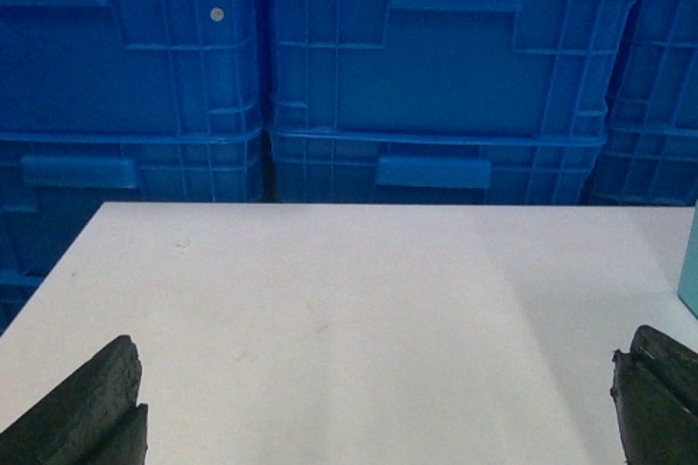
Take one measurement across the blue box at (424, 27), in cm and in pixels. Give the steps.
Actual size ≈ 29.4 cm
Edges: (273, 24), (620, 33)
Size in pixels = √((620 - 273)² + (33 - 24)²) = 347 px
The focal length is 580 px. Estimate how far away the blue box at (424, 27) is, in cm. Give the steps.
Depth = focal length · actual size / size in pixels = 580 · 29.4 / 347 = 49.1 cm
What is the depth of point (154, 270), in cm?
44.0
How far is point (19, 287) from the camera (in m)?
0.576
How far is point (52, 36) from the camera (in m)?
0.465
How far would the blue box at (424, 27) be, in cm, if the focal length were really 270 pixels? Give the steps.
Depth = focal length · actual size / size in pixels = 270 · 29.4 / 347 = 22.9 cm
